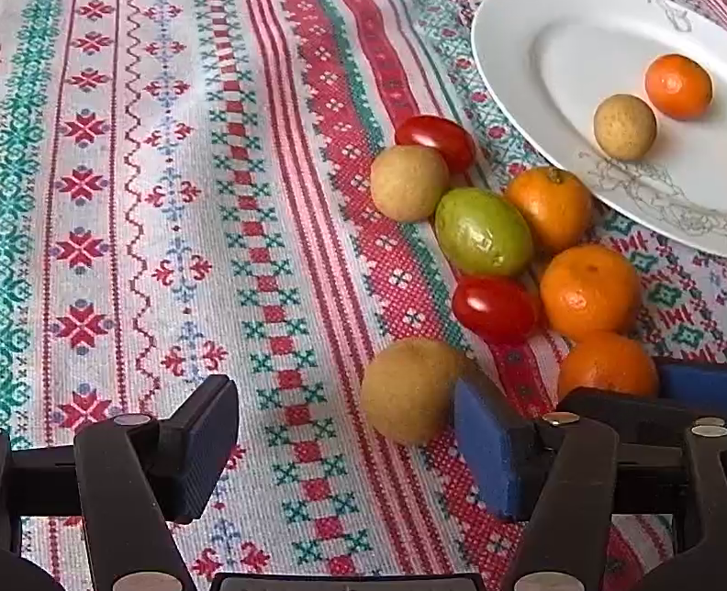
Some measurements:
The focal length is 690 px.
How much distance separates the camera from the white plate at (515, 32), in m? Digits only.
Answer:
0.301
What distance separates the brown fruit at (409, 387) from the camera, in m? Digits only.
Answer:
0.171
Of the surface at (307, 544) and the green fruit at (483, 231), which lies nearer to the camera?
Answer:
surface at (307, 544)
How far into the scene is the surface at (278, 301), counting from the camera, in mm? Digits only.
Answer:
205
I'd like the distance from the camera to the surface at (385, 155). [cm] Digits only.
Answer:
22.2
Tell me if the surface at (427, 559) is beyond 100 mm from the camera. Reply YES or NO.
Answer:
YES.
